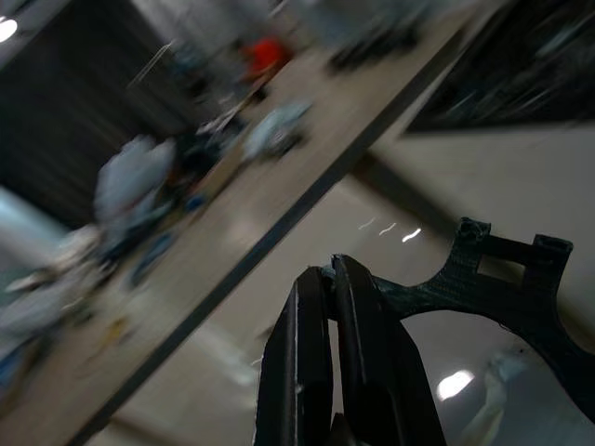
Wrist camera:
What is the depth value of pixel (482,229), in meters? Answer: 0.108 m
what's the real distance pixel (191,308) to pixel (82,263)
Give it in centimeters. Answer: 61.8 cm
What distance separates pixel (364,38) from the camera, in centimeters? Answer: 60.9 cm
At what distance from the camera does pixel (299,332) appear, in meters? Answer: 0.077 m
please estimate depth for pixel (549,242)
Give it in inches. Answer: 4.0 in
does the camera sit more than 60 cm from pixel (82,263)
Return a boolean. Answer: true
